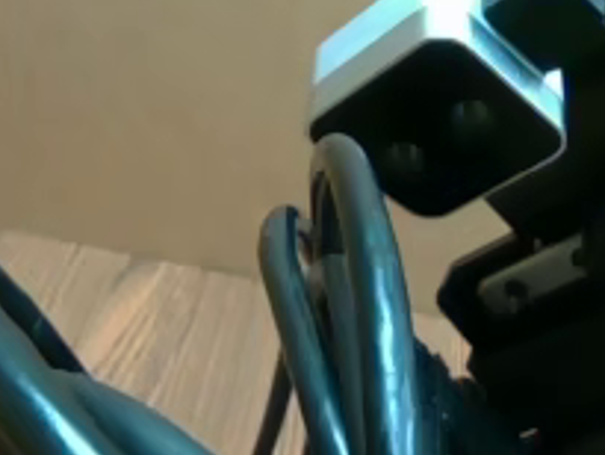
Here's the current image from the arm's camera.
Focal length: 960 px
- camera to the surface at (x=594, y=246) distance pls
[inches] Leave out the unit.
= 8.2
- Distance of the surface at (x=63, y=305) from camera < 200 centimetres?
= Yes
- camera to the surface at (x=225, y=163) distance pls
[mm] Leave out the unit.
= 899
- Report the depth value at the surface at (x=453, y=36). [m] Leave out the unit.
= 0.182
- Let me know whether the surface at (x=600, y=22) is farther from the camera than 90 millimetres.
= Yes
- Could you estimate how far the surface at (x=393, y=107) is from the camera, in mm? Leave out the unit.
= 197
